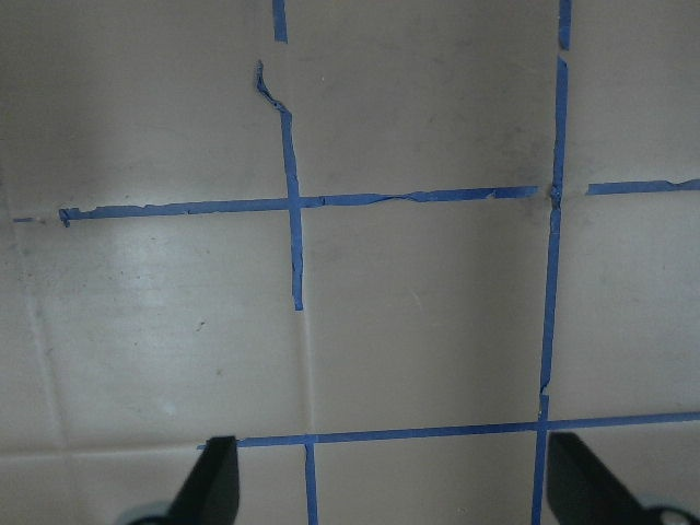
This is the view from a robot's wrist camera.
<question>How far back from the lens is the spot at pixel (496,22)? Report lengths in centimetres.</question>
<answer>42.3 centimetres</answer>
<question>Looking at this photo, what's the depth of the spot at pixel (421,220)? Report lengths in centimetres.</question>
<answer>46.2 centimetres</answer>
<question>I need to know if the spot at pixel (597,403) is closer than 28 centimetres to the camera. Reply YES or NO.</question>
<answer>NO</answer>
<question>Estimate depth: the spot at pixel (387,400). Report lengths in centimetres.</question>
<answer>50.5 centimetres</answer>
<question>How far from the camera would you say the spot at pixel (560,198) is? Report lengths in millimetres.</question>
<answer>461 millimetres</answer>
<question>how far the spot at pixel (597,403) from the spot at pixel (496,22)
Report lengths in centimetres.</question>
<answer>38.0 centimetres</answer>
